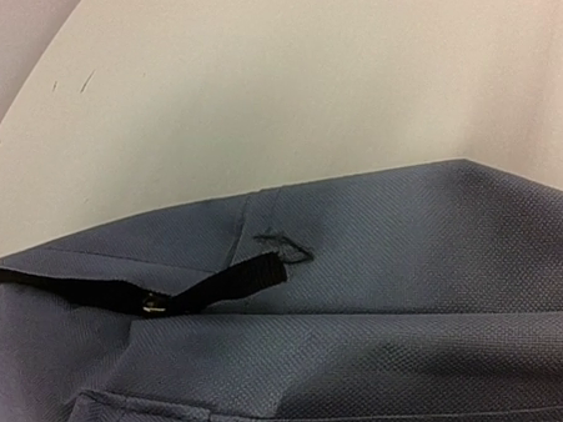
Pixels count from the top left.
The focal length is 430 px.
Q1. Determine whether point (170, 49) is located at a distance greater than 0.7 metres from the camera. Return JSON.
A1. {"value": false}

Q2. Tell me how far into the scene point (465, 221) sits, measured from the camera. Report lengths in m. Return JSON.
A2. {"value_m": 0.126}

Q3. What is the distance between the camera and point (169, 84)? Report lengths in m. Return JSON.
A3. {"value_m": 0.304}

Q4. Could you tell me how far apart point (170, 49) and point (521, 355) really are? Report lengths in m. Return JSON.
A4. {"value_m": 0.320}

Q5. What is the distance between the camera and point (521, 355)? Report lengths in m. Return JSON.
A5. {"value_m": 0.095}

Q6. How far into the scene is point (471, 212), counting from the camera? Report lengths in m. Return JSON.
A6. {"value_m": 0.126}

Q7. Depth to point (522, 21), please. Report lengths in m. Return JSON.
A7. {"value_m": 0.204}

